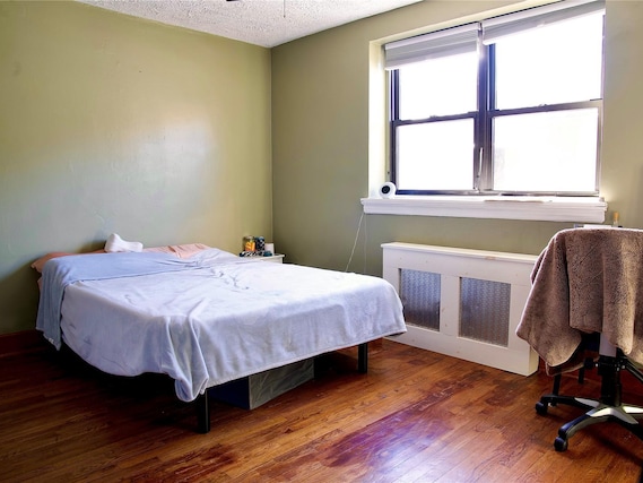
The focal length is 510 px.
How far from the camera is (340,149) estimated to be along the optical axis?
436cm

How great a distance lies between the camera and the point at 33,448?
2.28 m

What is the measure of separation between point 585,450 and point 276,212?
137 inches

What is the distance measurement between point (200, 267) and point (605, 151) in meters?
2.81

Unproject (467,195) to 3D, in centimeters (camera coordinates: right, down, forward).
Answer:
(108, -34, 377)

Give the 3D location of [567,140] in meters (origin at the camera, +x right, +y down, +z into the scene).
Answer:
(1.59, -0.65, 3.25)

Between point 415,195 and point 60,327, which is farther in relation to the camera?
point 415,195

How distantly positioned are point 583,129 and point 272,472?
2700 mm

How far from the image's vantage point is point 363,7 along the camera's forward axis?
3.85 meters

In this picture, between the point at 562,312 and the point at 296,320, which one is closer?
the point at 562,312

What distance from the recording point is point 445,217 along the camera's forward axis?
373 cm

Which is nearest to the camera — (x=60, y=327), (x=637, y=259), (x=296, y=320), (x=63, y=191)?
(x=637, y=259)

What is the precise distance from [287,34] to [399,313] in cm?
272

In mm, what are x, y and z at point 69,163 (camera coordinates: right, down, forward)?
(-1839, -570, 3799)

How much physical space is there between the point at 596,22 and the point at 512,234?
1.39 metres

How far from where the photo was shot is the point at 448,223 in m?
3.72

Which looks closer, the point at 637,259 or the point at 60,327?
the point at 637,259

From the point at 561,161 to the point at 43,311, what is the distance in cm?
353

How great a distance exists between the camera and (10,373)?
3229mm

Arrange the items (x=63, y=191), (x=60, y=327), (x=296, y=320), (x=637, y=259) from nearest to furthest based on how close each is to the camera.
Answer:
(x=637, y=259)
(x=296, y=320)
(x=60, y=327)
(x=63, y=191)

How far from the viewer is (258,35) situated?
4527 mm

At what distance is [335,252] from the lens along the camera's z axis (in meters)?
4.52

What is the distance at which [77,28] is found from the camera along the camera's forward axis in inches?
149
